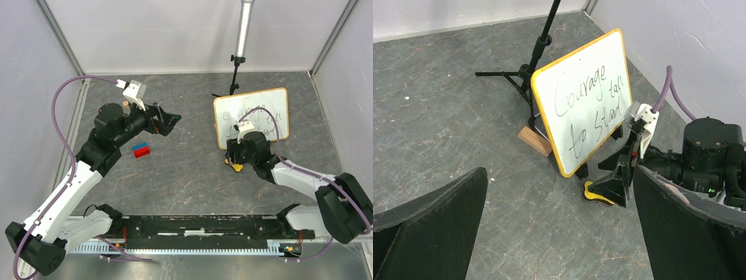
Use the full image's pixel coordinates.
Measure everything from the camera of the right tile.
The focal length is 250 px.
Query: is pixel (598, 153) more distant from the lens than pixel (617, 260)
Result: Yes.
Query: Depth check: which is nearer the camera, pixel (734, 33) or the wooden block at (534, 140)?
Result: The wooden block at (534, 140).
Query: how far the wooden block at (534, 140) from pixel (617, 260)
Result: 0.276 m.
